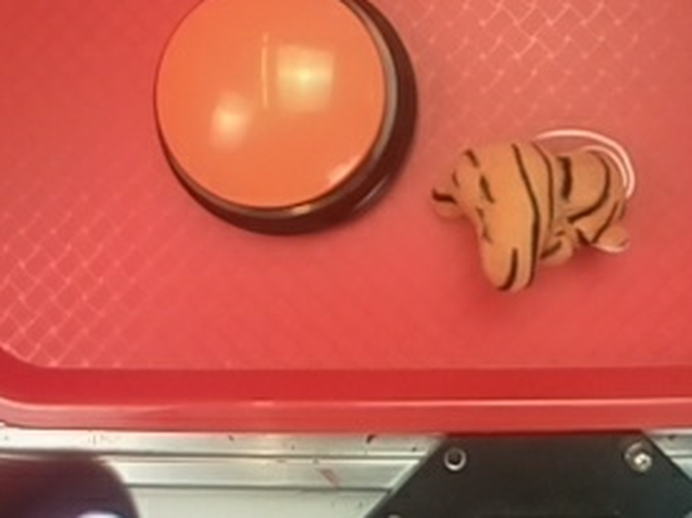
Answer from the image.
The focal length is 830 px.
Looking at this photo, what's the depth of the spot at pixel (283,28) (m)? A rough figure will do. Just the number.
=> 0.26
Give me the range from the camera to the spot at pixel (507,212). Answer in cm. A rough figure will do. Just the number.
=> 24
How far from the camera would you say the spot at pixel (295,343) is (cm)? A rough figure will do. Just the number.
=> 29
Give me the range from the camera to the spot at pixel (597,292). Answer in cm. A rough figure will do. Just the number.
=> 28
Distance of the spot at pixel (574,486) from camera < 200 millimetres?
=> No.
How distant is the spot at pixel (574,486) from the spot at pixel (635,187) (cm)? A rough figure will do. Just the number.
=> 10
